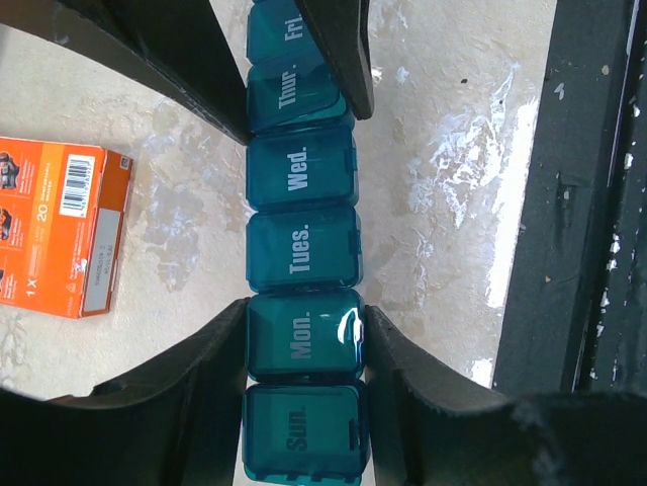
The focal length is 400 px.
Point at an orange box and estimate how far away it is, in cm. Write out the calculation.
Location: (64, 192)
Edge pixels: (51, 313), (66, 145)
Apparent span = √((66 − 51)² + (313 − 145)²) = 169 px
Physical span ≈ 9.7 cm
Depth = focal length × physical span / apparent span = 400 × 9.7 / 169 = 23.0 cm
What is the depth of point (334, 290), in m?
0.129
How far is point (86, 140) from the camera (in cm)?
25.2
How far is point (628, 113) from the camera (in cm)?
18.9
